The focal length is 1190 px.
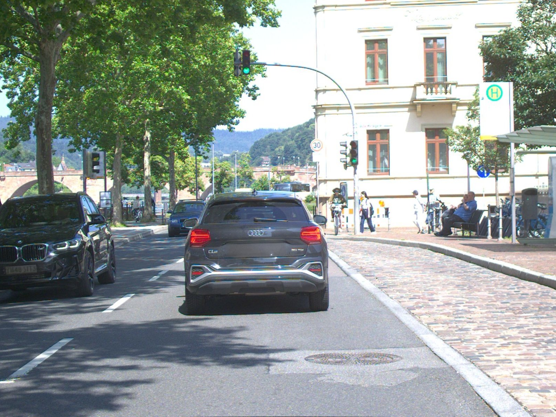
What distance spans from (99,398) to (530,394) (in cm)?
318

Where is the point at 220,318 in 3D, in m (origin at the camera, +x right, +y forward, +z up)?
(-0.69, 14.22, -1.31)

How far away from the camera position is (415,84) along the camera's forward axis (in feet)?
179

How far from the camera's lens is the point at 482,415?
7889mm

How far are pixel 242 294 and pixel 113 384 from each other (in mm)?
4385

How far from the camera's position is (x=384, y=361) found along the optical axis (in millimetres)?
10527

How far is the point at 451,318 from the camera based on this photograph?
526 inches

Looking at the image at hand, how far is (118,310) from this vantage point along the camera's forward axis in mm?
15711

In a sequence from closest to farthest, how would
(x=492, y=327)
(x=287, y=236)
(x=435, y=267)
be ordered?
(x=492, y=327) → (x=287, y=236) → (x=435, y=267)

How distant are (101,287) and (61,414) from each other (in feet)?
35.6

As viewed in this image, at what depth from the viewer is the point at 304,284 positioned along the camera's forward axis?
45.0 feet

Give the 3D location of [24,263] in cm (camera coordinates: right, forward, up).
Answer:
(-389, 1829, -84)

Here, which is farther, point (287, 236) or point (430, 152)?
point (430, 152)

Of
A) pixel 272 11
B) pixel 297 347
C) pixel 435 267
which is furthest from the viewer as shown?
pixel 272 11

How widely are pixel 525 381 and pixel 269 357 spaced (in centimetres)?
259

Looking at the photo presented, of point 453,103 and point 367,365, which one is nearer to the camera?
point 367,365

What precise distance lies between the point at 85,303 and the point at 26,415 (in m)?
9.25

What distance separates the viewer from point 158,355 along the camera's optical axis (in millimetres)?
11099

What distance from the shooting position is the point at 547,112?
29265mm

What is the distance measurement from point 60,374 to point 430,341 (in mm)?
3647

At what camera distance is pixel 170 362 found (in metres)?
10.6

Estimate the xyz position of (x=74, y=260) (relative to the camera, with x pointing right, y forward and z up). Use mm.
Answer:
(-3158, 18457, -793)
